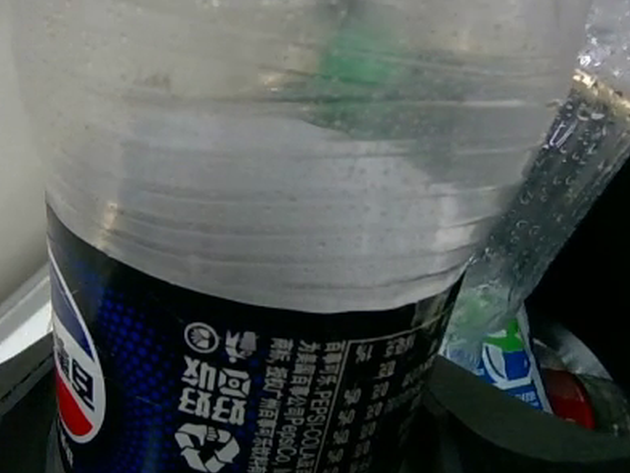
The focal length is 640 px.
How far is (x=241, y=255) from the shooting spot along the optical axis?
0.066 metres

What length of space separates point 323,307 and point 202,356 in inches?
0.55

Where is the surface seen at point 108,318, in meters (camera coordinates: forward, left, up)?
(0.069, 0.023, -0.009)

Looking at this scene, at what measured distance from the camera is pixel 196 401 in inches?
2.74

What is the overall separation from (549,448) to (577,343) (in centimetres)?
36.2

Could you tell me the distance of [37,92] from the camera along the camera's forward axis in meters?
0.496

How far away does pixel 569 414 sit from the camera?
32.6 centimetres

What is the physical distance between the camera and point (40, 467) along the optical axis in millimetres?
91

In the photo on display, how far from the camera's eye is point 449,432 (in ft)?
0.257

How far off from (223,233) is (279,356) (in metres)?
0.014

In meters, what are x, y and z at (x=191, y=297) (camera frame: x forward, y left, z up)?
(0.065, 0.013, -0.006)

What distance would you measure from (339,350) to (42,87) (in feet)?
1.640

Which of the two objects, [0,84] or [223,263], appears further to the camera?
[0,84]

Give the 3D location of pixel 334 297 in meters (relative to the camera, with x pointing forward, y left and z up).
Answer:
(0.068, -0.002, -0.006)

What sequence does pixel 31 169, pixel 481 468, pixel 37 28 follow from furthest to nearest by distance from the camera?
pixel 31 169
pixel 37 28
pixel 481 468

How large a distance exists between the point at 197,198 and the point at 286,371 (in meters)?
0.021

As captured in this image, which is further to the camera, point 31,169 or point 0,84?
point 31,169

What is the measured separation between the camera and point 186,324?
0.066m

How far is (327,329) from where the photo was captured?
68 millimetres

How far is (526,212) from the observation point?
0.598ft

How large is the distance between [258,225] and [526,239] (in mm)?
133

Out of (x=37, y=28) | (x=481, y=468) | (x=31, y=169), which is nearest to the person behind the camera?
(x=481, y=468)
